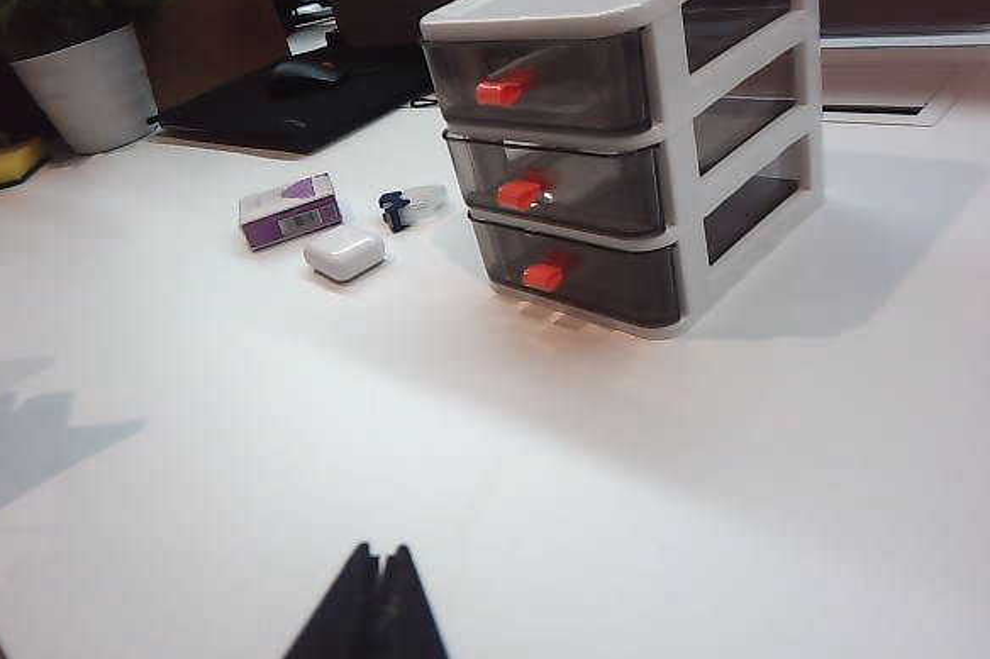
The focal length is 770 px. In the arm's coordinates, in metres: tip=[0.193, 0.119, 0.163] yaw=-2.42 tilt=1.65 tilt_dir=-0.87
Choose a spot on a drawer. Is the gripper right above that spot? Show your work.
Drawer: at (636, 109)
Going straight down, the gripper lands: below the picture
Gap right in the picture ~ 0.074 m
Gap up in the picture ~ 0.244 m
Picture right, in the arm's axes = (cos(yaw), sin(yaw)) = (cos(-2.42), sin(-2.42)) = (-0.751, -0.661)
Picture up, in the arm's axes = (-sin(yaw), cos(yaw)) = (0.661, -0.751)
Move = gap right * picture right + gap up * picture up = 0.074 * (-0.751, -0.661) + 0.244 * (0.661, -0.751) = (0.106, -0.232) m
New position = tip + move = (0.193, 0.119) + (0.106, -0.232) = (0.299, -0.113) m
Length of the move = sqrt(0.106**2 + (-0.232)**2) = 0.255 m
Lined up (within 0.02 m)? 0.255 >= 0.02, so no
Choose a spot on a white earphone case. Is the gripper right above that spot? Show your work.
White earphone case: at (346, 258)
Going straight down, the gripper lands: below the picture
Gap right in the picture ~ -0.099 m
Gap up in the picture ~ 0.383 m
Picture right, in the arm's axes = (cos(yaw), sin(yaw)) = (cos(-2.42), sin(-2.42)) = (-0.751, -0.661)
Picture up, in the arm's axes = (-sin(yaw), cos(yaw)) = (0.661, -0.751)
Move = gap right * picture right + gap up * picture up = -0.099 * (-0.751, -0.661) + 0.383 * (0.661, -0.751) = (0.328, -0.222) m
New position = tip + move = (0.193, 0.119) + (0.328, -0.222) = (0.521, -0.103) m
Length of the move = sqrt(0.328**2 + (-0.222)**2) = 0.396 m
Lined up (within 0.02 m)? 0.396 >= 0.02, so no
